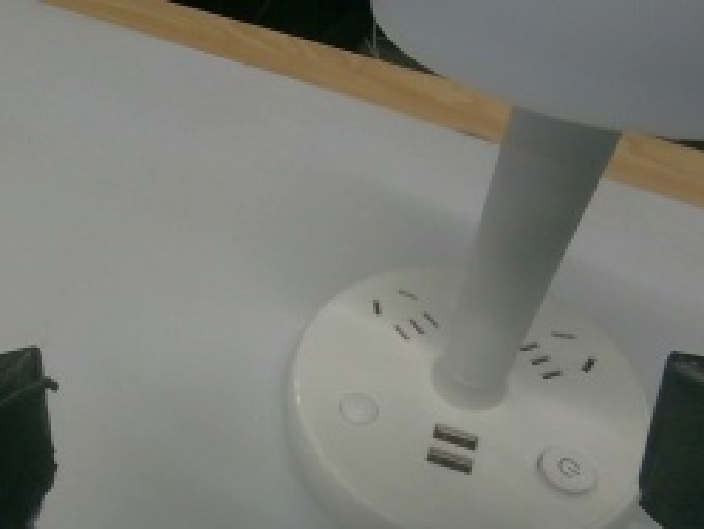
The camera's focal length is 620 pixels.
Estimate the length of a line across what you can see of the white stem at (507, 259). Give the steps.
True size ≈ 2.1 cm
Edges: (473, 249), (554, 274)
Size in the image = √((554 − 473)² + (274 − 249)²) = 85 px
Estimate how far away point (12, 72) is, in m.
0.402
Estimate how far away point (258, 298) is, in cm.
26.8
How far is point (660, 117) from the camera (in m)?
0.103
